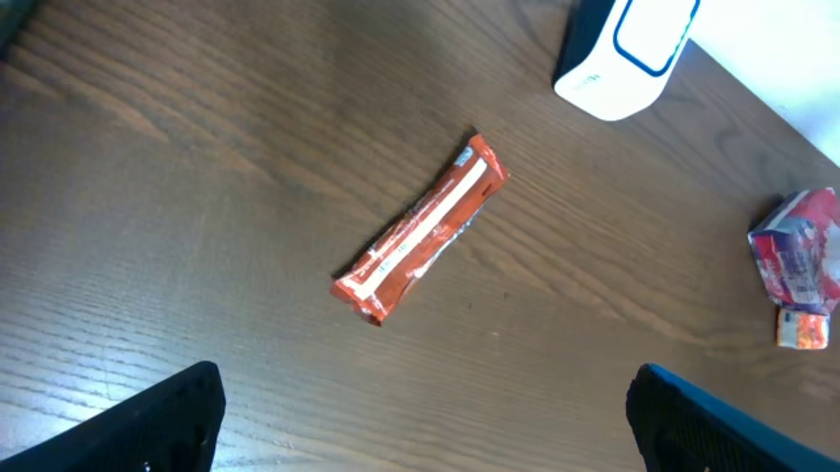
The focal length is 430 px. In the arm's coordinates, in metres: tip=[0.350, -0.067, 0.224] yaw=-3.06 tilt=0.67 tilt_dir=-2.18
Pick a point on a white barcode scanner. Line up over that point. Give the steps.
White barcode scanner: at (628, 33)
Spot straight below the gripper: (274, 296)
Offset right in the picture: about 0.266 m
Offset up in the picture: about 0.217 m
Picture right, in the arm's axes = (cos(yaw), sin(yaw)) = (cos(-3.06), sin(-3.06)) = (-0.997, -0.082)
Picture up, in the arm's axes = (-sin(yaw), cos(yaw)) = (0.082, -0.997)
Move = offset right * picture right + offset up * picture up = 0.266 * (-0.997, -0.082) + 0.217 * (0.082, -0.997) = (-0.247, -0.238) m
New position = tip + move = (0.350, -0.067) + (-0.247, -0.238) = (0.103, -0.305) m
Distance to move = sqrt((-0.247)^2 + (-0.238)^2) = 0.343 m
Lined up to begin with (within 0.02 m)? 0.343 >= 0.02, so no
